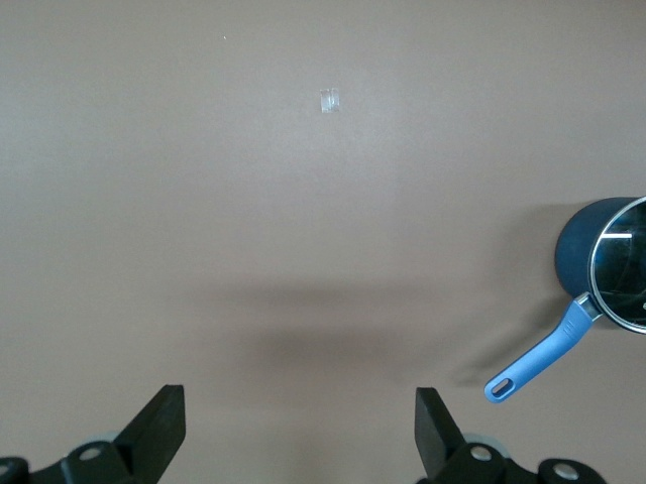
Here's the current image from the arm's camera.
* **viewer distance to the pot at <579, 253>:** 47.5 centimeters
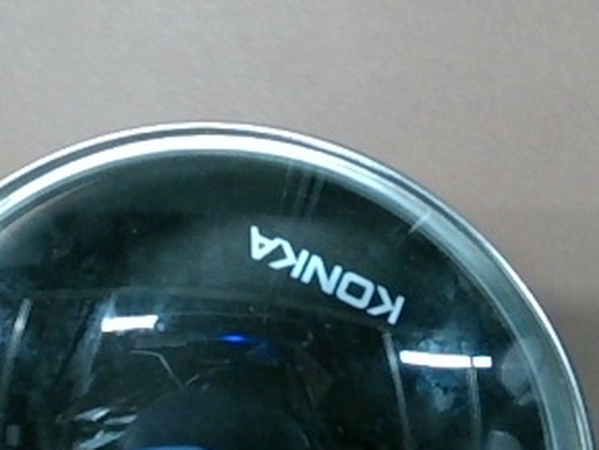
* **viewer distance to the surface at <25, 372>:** 16.9 centimeters
